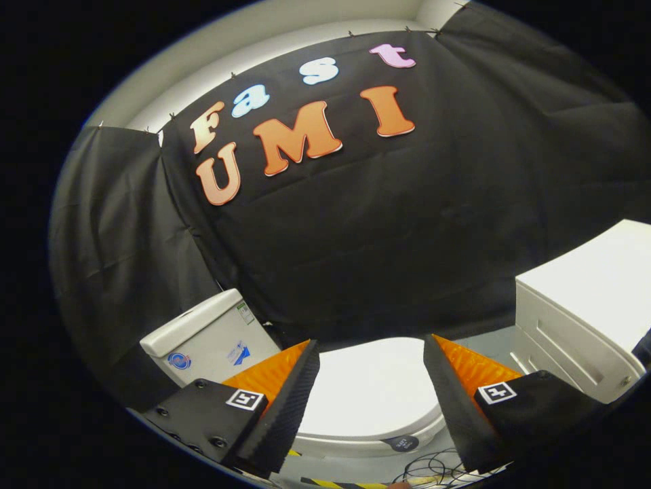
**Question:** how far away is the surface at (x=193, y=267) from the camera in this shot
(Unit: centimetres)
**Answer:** approximately 114.6cm

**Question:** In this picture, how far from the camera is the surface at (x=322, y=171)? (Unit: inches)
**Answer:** approximately 37.5in

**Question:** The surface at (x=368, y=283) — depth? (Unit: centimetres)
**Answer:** approximately 103.8cm

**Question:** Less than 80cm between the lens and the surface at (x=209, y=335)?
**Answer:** yes

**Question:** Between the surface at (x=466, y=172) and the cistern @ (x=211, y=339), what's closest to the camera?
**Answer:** the cistern @ (x=211, y=339)

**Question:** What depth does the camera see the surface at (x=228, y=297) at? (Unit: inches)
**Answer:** approximately 23.8in

